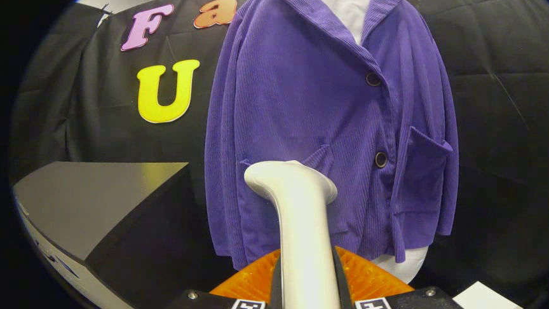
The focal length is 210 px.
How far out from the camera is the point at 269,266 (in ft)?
0.361

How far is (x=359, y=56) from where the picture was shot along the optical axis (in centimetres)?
23.0

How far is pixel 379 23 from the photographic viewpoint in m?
0.232

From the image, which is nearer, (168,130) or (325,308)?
(325,308)

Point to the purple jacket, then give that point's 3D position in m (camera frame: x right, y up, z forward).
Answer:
[329,126], at (0.071, 0.043, 0.264)

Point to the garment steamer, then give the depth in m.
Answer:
[300,240], 0.117 m

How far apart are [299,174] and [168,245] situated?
0.220 m

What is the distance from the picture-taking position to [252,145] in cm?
26.6

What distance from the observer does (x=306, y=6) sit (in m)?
0.232

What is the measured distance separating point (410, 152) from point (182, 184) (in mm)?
358

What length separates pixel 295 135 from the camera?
268 millimetres

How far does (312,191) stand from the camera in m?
0.155

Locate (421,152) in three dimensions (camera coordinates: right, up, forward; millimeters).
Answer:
(203, 4, 238)

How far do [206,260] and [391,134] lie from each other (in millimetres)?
408

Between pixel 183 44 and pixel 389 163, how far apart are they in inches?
39.46

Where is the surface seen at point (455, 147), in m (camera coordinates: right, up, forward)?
(0.311, 0.018, 0.260)

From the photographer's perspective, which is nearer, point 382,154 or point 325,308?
point 325,308

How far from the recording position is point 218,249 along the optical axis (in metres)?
0.314
